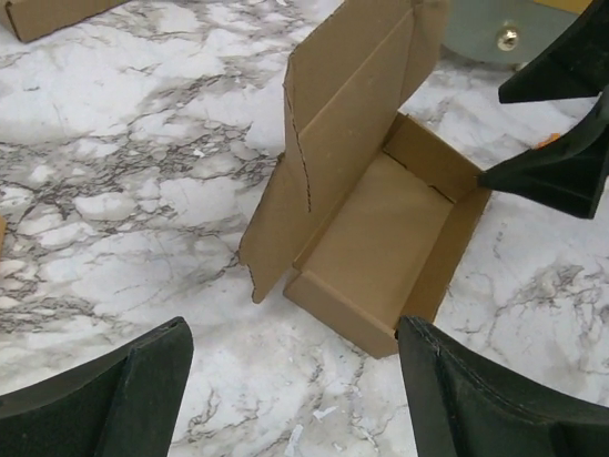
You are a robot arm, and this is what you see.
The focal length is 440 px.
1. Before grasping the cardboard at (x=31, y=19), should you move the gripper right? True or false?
False
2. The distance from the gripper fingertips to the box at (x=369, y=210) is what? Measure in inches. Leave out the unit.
9.9
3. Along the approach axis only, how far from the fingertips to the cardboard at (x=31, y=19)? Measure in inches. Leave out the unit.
10.7
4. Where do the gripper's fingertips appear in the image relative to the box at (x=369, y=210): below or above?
Below
